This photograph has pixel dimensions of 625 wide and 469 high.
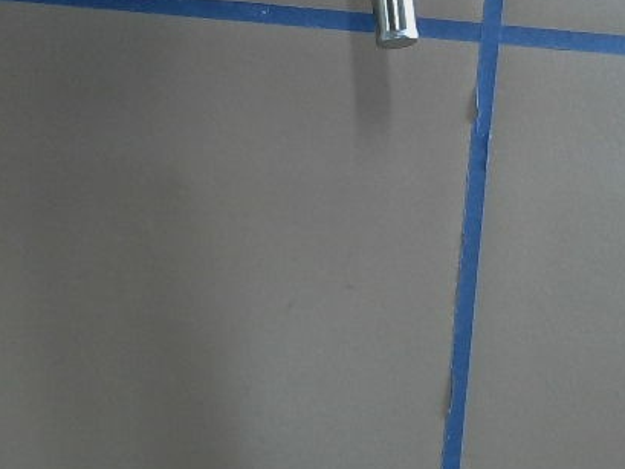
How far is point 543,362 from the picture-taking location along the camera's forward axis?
383 mm

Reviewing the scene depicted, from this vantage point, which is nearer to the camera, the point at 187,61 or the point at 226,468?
the point at 187,61

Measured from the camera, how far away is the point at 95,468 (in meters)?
0.38

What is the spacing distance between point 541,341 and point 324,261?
0.407 feet

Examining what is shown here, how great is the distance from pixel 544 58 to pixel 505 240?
0.320 feet

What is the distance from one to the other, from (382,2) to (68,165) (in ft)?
0.58

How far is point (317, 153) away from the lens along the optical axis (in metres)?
0.36

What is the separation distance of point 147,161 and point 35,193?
0.06m

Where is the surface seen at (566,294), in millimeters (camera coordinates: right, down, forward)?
(135, 32, 379)

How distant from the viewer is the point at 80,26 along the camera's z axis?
35.0 cm

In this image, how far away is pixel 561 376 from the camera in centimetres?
38.5

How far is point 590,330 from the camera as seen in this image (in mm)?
382

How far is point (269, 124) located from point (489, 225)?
12.7cm

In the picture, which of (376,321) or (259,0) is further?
(376,321)

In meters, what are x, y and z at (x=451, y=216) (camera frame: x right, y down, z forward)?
(0.073, -0.010, 0.371)

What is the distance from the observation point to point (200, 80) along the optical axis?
356 mm

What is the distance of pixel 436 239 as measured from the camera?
1.221 ft

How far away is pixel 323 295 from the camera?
1.223 ft

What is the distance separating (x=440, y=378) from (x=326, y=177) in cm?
12.3

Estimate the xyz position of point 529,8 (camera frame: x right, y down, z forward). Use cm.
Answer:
(11.3, -11.8, 36.0)
